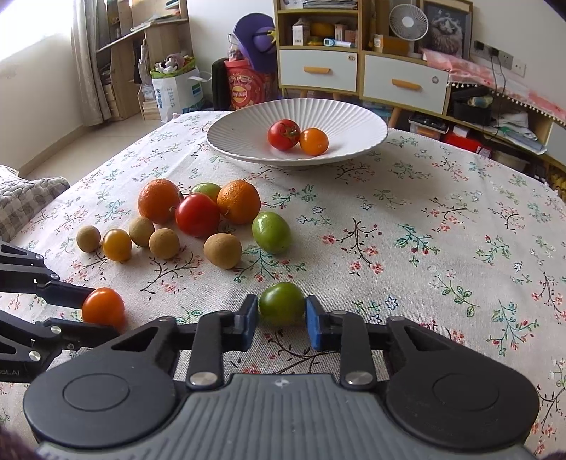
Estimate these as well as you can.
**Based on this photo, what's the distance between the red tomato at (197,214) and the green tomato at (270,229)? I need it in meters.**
approx 0.060 m

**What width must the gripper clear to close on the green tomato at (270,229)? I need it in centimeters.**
Looks like 3.2 cm.

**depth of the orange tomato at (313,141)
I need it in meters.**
I'd say 0.272 m.

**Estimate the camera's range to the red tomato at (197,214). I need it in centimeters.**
19.7 cm, roughly.

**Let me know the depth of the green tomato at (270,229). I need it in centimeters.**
Estimated at 18.2 cm.

